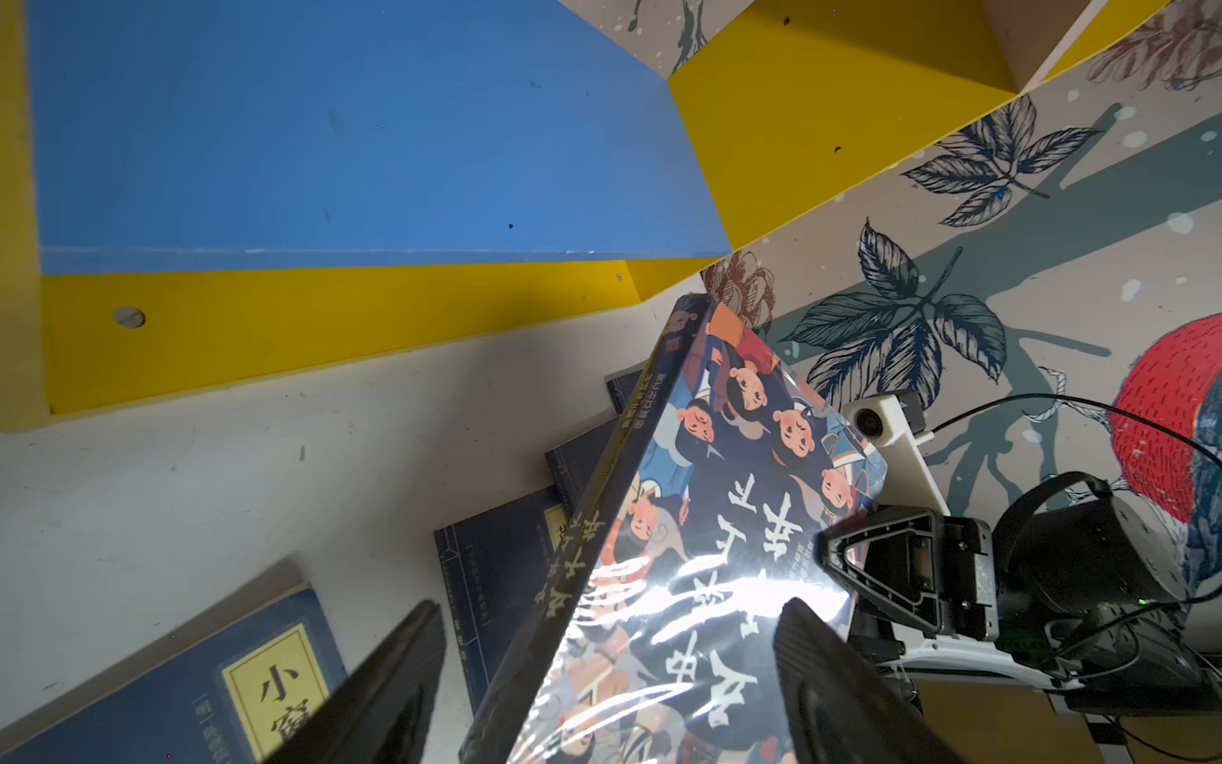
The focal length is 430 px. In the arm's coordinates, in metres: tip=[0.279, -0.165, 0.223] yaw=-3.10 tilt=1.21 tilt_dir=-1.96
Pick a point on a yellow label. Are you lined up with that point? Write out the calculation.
Yellow label: pixel (277, 686)
Going straight down, the gripper lands at: (306, 643)
Offset right in the image ≈ -0.006 m
Offset up in the image ≈ -0.016 m
Image right, in the arm's axes = (cos(yaw), sin(yaw)) = (cos(-3.10), sin(-3.10)) = (-0.999, -0.042)
Image up, in the arm's axes = (-sin(yaw), cos(yaw)) = (0.042, -0.999)
Move = offset right × image right + offset up × image up = -0.006 × (-0.999, -0.042) + (-0.016) × (0.042, -0.999) = (0.005, 0.016) m
Goal = tip + move = (0.279, -0.165) + (0.005, 0.016) = (0.284, -0.149) m
Length of the move = √(0.005² + 0.016²) = 0.017 m
Lined up (within 0.02 m)? 0.017 < 0.02, so yes
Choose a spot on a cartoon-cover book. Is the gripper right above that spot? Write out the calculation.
Cartoon-cover book: pixel (638, 670)
Going straight down, the gripper lands at: (306, 643)
Offset right in the image ≈ 0.090 m
Offset up in the image ≈ -0.012 m
Image right, in the arm's axes = (cos(yaw), sin(yaw)) = (cos(-3.10), sin(-3.10)) = (-0.999, -0.042)
Image up, in the arm's axes = (-sin(yaw), cos(yaw)) = (0.042, -0.999)
Move = offset right × image right + offset up × image up = 0.090 × (-0.999, -0.042) + (-0.012) × (0.042, -0.999) = (-0.090, 0.008) m
Goal = tip + move = (0.279, -0.165) + (-0.090, 0.008) = (0.189, -0.157) m
Length of the move = √((-0.090)² + 0.008²) = 0.090 m
Lined up (within 0.02 m)? 0.090 ≥ 0.02, so no
